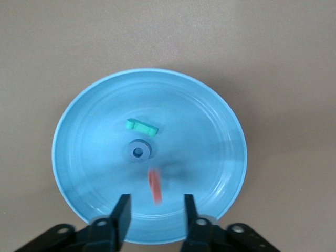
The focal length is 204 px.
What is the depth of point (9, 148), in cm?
22.5
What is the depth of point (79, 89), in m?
0.209
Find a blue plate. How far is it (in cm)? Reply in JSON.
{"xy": [94, 131], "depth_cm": 21.2}
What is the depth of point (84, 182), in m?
0.223
